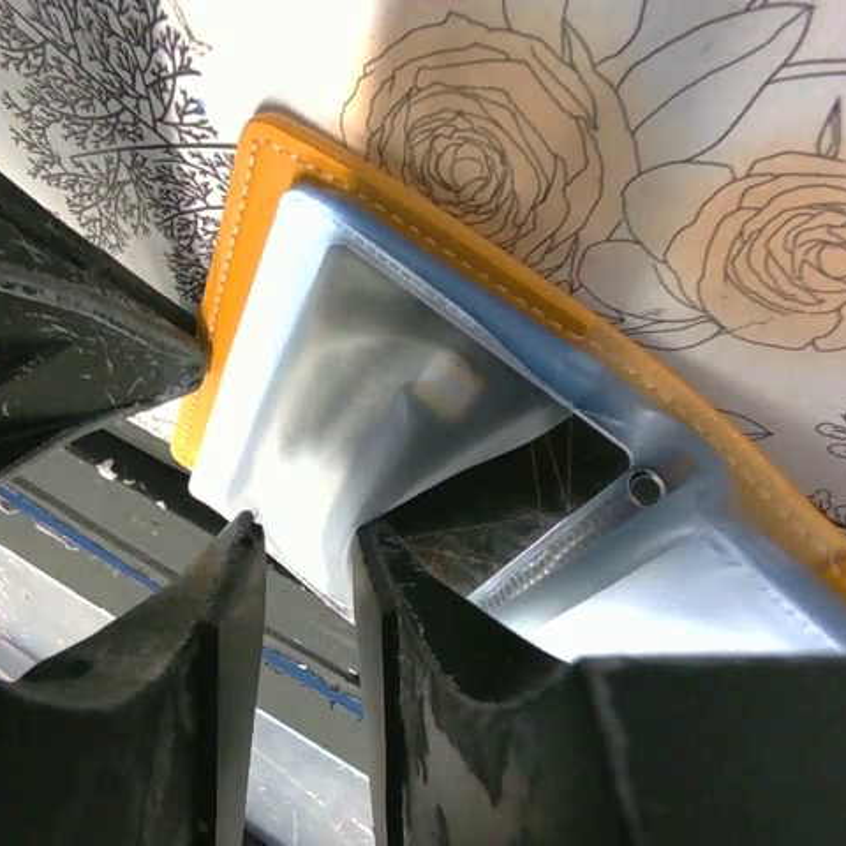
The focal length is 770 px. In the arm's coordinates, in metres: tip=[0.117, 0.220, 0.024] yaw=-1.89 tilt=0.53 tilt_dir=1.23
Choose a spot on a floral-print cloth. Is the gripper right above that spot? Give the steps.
Floral-print cloth: at (758, 166)
Going straight down, the gripper lands at: (319, 509)
Offset right in the image ~ 0.047 m
Offset up in the image ~ 0.080 m
Image right, in the arm's axes = (cos(yaw), sin(yaw)) = (cos(-1.89), sin(-1.89)) = (-0.314, -0.949)
Image up, in the arm's axes = (-sin(yaw), cos(yaw)) = (0.949, -0.314)
Move = offset right * image right + offset up * image up = 0.047 * (-0.314, -0.949) + 0.080 * (0.949, -0.314) = (0.061, -0.070) m
Target = tip + move = (0.117, 0.220) + (0.061, -0.070) = (0.178, 0.150) m
Distance to move = sqrt(0.061**2 + (-0.070)**2) = 0.093 m
Lined up (within 0.02 m)? 0.093 >= 0.02, so no
